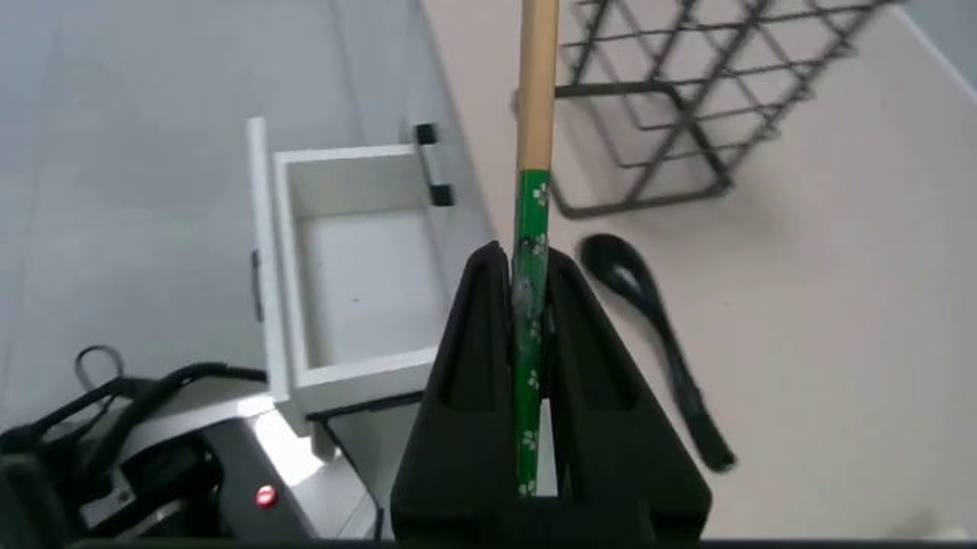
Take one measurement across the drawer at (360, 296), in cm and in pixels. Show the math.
Physical size ≈ 33.9 cm
Edges: (356, 148), (363, 402)
Apparent size = √((363 - 356)² + (402 - 148)²) = 254 px
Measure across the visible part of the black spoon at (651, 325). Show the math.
Physical size ≈ 16.1 cm
Edges: (596, 235), (735, 463)
Apparent size = √((735 - 596)² + (463 - 235)²) = 267 px
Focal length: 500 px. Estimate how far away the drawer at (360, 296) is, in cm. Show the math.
Distance from the camera = focal length · physical size / apparent size = 500 · 33.9 / 254 = 66.7 cm
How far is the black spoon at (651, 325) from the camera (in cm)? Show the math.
Distance from the camera = focal length · physical size / apparent size = 500 · 16.1 / 267 = 30.1 cm
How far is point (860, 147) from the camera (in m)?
0.476
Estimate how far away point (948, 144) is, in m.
0.515
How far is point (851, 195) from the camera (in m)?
0.440
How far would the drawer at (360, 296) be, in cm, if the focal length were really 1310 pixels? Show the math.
Distance from the camera = focal length · physical size / apparent size = 1310 · 33.9 / 254 = 174.8 cm
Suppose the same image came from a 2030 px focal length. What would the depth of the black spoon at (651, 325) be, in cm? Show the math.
Distance from the camera = focal length · physical size / apparent size = 2030 · 16.1 / 267 = 122.4 cm
